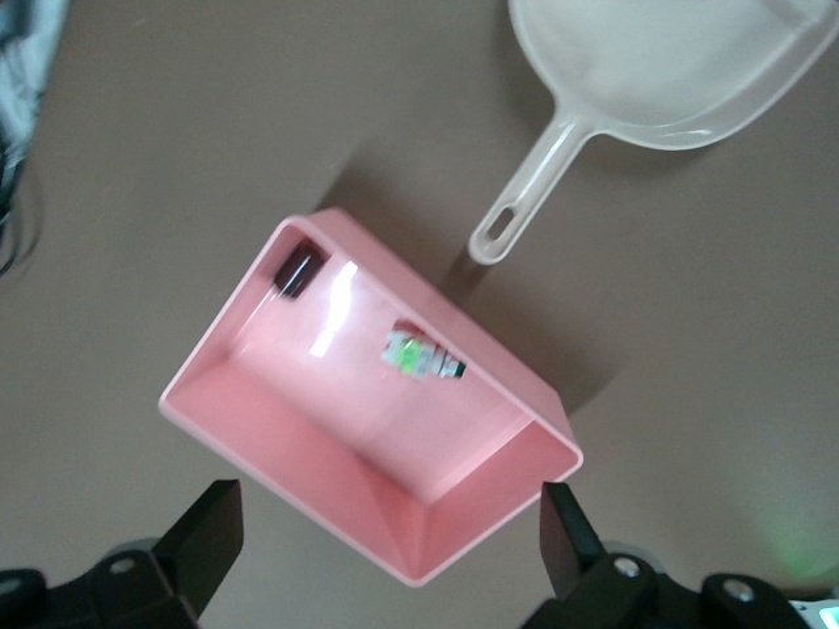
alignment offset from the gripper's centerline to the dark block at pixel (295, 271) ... 11 cm left, 8 cm up
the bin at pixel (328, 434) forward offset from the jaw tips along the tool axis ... 41 cm
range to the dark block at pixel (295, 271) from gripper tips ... 36 cm
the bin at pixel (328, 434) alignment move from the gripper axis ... 10 cm left, 11 cm down
